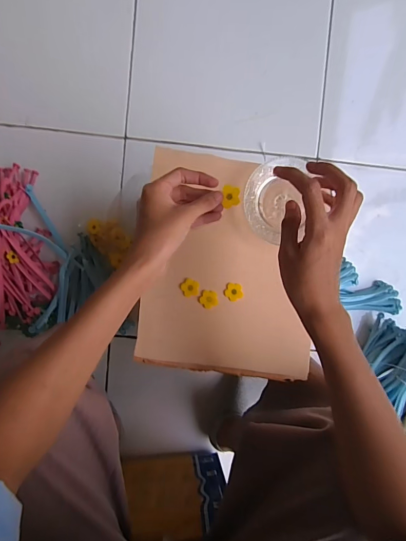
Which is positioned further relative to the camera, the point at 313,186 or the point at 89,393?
the point at 89,393

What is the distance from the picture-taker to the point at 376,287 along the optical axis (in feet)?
2.368

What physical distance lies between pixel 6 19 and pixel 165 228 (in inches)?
25.63

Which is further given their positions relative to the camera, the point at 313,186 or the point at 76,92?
the point at 76,92

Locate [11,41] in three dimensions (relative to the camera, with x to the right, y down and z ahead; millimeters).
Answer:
(-367, -435, 664)

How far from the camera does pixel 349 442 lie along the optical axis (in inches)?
11.70

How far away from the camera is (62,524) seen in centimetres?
32.4

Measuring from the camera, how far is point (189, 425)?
68.3 cm

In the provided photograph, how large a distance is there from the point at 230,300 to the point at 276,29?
23.30 inches

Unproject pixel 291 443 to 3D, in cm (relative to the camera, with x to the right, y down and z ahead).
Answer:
(9.8, 19.1, 37.2)

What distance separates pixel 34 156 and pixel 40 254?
19.3 centimetres

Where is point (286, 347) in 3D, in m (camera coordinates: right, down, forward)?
(0.109, 0.103, 0.451)

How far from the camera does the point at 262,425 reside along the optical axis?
404 millimetres

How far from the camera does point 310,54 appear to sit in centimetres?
71.8

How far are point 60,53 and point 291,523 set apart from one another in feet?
2.778

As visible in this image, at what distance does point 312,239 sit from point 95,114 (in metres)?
0.574

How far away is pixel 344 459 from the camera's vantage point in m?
0.301

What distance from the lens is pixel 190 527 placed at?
46.1 cm

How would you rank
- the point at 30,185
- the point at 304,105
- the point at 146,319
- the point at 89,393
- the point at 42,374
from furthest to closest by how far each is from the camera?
1. the point at 304,105
2. the point at 30,185
3. the point at 146,319
4. the point at 89,393
5. the point at 42,374

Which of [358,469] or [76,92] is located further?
[76,92]

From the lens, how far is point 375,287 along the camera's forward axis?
2.375 feet

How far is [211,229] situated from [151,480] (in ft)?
1.457

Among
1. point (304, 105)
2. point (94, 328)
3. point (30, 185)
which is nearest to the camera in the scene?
point (94, 328)
